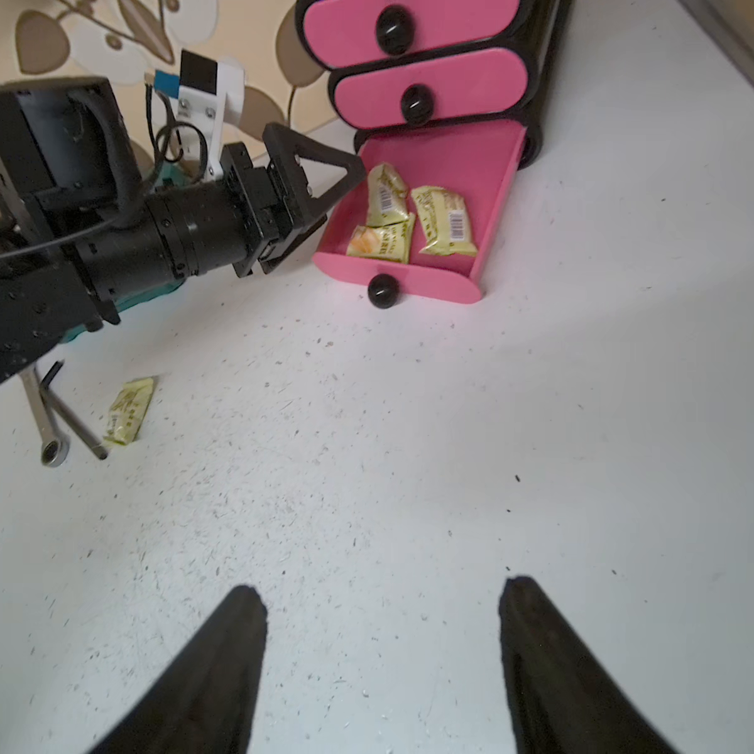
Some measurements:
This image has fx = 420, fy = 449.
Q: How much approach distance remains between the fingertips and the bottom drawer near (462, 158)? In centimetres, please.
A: about 40.8 cm
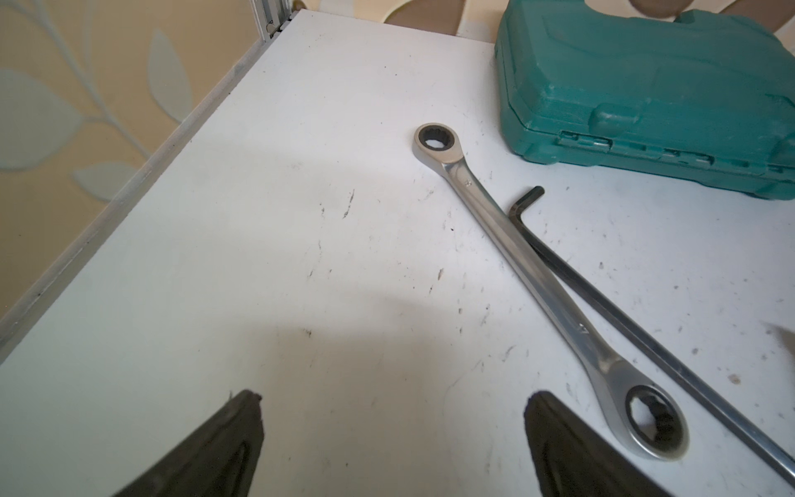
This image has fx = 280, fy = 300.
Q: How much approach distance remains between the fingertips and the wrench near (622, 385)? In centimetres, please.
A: about 3.1 cm
